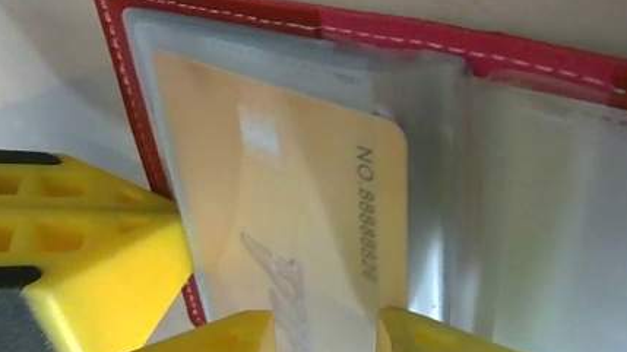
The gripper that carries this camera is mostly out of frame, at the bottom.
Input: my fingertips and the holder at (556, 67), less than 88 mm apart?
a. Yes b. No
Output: a
